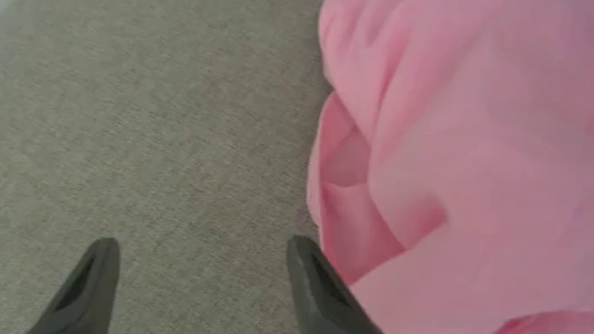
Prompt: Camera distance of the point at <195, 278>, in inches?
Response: About 7.3 inches

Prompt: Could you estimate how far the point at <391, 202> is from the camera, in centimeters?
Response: About 15.7 centimeters

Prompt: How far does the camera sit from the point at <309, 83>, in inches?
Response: About 9.0 inches

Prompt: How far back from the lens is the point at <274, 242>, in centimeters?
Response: About 19.2 centimeters

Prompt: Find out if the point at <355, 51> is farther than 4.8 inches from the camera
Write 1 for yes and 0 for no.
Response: 1

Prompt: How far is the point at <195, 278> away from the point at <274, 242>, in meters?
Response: About 0.039 meters

